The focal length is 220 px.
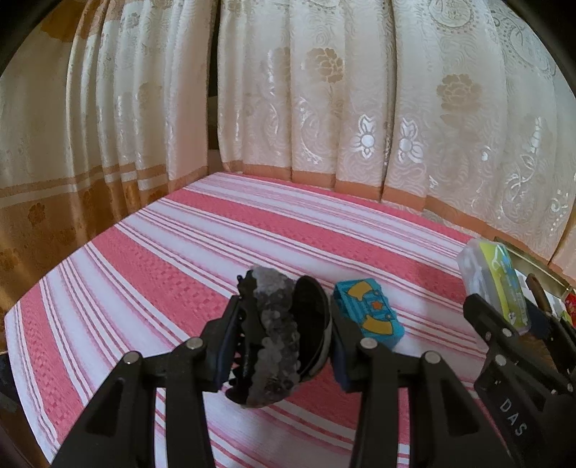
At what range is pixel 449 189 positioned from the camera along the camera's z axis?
1.064 ft

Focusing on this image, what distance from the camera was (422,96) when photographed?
9.36 inches

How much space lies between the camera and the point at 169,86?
0.299 meters

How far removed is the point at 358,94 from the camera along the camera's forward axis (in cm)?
29.2

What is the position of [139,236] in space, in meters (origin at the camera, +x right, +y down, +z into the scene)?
(-0.211, -0.015, 0.278)

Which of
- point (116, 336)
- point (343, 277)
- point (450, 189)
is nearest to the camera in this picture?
point (116, 336)

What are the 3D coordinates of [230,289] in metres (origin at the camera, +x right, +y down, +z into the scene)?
(-0.050, 0.042, 0.208)

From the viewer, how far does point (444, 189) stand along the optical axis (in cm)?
33.4

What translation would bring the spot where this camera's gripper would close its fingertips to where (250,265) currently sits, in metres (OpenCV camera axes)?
(-0.034, -0.014, 0.109)

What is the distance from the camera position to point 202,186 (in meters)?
0.440

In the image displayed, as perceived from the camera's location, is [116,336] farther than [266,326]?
Yes

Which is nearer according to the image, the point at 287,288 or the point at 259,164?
the point at 287,288

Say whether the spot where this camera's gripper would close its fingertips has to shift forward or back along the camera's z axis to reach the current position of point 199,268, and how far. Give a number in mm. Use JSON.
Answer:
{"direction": "forward", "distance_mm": 100}

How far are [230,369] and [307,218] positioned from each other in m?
0.276

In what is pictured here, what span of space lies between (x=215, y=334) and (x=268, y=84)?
0.446 meters

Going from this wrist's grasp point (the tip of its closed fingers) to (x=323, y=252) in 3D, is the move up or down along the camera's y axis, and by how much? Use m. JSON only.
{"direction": "up", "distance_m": 0.028}

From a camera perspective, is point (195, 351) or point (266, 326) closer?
point (195, 351)

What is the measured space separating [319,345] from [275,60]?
462 mm

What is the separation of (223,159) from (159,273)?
37.9 centimetres

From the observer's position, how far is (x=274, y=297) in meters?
0.099

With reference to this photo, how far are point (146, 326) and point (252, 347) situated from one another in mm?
137

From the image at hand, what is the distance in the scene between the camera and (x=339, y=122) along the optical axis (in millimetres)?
353

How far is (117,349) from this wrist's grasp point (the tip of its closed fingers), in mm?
153

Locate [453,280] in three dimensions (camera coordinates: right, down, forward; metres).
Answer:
(0.227, 0.045, 0.224)

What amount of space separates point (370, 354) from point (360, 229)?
268 millimetres

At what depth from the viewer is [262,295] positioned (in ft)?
0.325

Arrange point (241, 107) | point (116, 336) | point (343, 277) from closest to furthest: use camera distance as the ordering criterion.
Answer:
point (116, 336)
point (343, 277)
point (241, 107)
